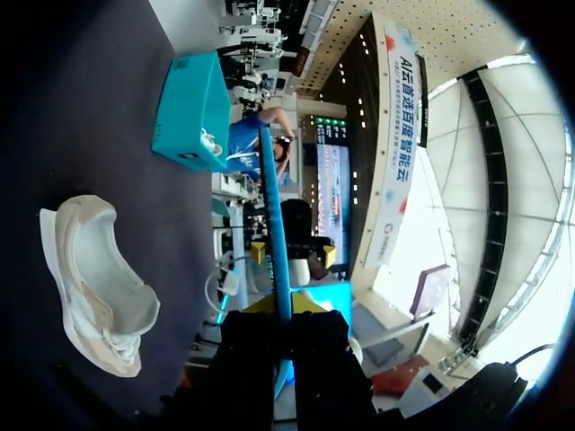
Between point (244, 77) and the insole at (273, 215), the distance is 5.6 m.
Straight-line distance, point (406, 109) to point (404, 248): 4.4 m.
The direct distance between point (305, 145) and point (363, 83) works out to 3.3 m.
Looking through the camera, point (195, 217) is about 0.7 m away.
Measured point to point, point (195, 217) and point (290, 68) are 7.9 m apart.
Comparing point (290, 68) with the insole at (273, 215), the object at greater depth is point (290, 68).
The camera depth at point (363, 83) is 4.9 m.
In camera coordinates, point (244, 77) has a depth of 4.0 m.
